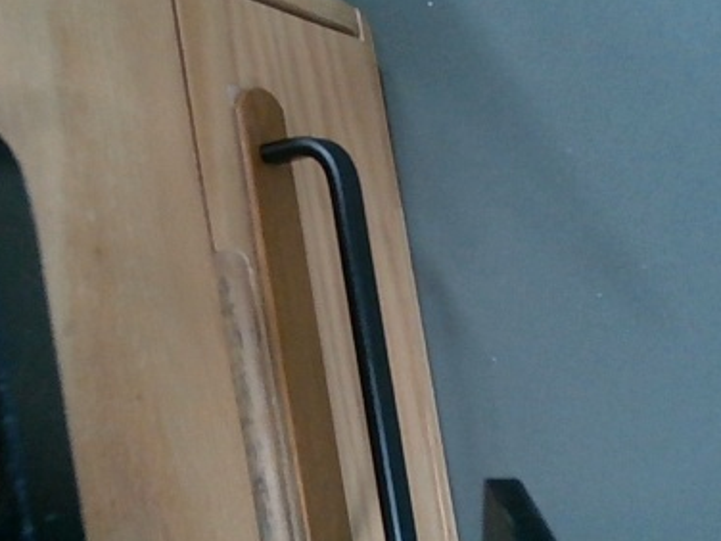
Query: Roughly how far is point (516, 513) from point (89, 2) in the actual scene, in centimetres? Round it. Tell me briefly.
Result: The 3D distance between point (516, 513) and point (89, 2) comes to 17 centimetres.
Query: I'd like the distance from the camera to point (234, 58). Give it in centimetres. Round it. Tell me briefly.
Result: Measured from the camera, point (234, 58) is 26 centimetres away.
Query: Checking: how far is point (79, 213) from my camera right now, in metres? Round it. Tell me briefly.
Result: The camera is separated from point (79, 213) by 0.19 metres.
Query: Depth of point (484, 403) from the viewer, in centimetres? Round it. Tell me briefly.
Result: From the lens, point (484, 403) is about 38 centimetres away.
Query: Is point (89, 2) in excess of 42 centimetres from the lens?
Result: no
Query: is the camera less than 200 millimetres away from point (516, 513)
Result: yes
